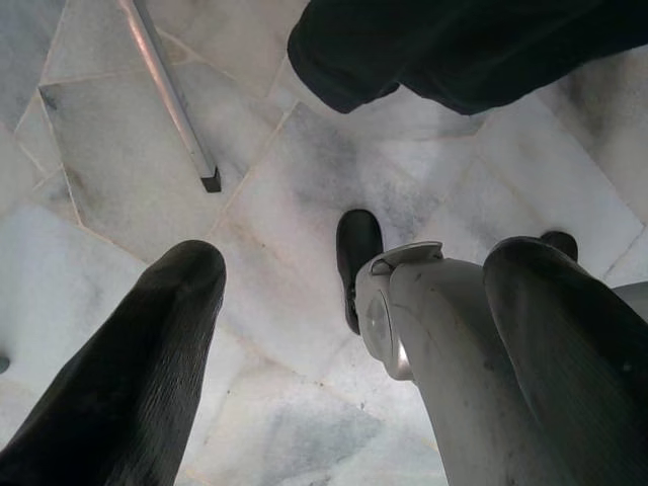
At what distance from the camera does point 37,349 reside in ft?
2.048

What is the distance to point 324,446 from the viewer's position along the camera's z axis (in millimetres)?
656

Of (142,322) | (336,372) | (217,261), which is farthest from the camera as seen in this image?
(336,372)

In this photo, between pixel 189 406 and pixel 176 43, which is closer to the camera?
pixel 189 406

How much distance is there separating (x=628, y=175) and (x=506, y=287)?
0.664 m

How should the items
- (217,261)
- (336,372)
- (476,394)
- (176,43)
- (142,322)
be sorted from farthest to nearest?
(336,372) → (176,43) → (476,394) → (217,261) → (142,322)

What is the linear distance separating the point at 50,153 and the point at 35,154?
0.067 feet

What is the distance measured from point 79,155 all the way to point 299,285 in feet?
1.210

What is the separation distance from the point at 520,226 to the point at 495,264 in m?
0.575

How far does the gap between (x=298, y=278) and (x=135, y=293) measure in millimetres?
545

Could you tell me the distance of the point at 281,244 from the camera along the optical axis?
61.0 centimetres

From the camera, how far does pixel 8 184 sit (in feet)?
1.924

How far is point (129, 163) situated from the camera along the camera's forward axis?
0.586m

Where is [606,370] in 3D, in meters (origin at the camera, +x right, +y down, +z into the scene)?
(0.043, 0.019, 0.063)

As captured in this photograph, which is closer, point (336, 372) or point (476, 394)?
point (476, 394)

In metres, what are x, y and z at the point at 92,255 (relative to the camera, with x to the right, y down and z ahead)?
(-0.349, 0.015, 0.604)

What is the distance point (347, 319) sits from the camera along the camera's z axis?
620mm

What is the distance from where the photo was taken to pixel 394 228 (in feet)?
2.005

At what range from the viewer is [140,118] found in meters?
0.577

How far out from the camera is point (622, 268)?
0.627 meters

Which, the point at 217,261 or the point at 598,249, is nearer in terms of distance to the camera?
the point at 217,261

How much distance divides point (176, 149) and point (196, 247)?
1.779 ft

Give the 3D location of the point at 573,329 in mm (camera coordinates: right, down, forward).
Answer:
(42, 14, 70)
